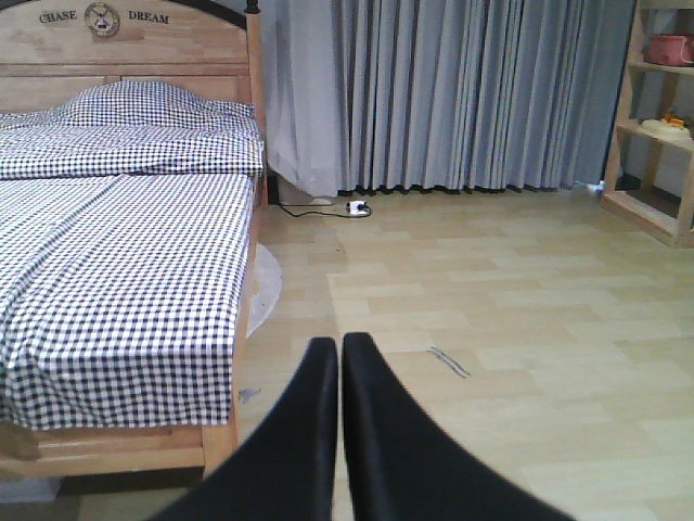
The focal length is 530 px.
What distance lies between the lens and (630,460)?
136.0 centimetres

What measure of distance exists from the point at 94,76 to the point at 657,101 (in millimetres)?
3006

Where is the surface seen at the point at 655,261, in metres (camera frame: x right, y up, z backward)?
(1.455, -0.109, -2.463)

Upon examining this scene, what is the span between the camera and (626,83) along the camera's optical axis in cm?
295.7

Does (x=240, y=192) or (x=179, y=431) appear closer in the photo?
(x=179, y=431)

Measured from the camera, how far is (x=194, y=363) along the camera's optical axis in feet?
3.319

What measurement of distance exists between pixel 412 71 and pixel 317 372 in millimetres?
3164

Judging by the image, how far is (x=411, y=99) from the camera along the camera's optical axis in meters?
3.129

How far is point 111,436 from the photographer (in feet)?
3.555

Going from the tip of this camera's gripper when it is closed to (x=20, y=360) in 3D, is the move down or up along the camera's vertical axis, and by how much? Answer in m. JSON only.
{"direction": "down", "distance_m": 0.194}

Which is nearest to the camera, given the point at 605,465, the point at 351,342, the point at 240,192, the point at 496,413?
the point at 351,342

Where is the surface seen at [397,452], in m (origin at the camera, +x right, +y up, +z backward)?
(0.008, -0.029, -0.073)

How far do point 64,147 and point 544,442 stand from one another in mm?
1856

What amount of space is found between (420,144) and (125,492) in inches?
99.02

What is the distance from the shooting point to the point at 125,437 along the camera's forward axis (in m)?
1.088

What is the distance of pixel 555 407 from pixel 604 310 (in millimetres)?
672

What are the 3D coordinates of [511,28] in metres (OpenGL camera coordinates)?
(0.989, 1.169, -3.039)

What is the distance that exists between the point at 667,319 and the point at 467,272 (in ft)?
2.432

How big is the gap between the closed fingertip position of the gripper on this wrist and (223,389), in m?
0.978

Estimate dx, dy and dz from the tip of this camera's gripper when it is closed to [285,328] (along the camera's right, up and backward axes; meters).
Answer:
(-0.174, -0.292, -1.773)

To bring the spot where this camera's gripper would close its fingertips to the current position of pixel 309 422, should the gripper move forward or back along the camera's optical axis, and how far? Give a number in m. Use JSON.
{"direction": "back", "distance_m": 0.039}

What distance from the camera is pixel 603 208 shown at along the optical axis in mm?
3102

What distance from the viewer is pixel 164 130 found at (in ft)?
7.291

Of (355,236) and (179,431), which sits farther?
(355,236)

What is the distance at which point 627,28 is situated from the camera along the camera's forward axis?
3093mm

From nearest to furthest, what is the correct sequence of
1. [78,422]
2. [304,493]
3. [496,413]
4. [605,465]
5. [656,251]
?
[304,493], [78,422], [605,465], [496,413], [656,251]

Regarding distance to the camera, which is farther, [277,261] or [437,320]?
[277,261]
